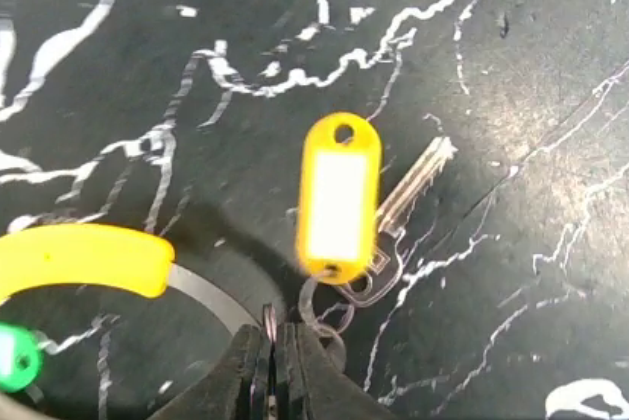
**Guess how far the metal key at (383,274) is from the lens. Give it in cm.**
17.6

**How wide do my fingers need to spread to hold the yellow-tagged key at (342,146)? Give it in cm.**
2.2

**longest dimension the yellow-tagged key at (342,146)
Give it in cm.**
4.9

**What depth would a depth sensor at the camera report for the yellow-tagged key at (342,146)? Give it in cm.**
16.9

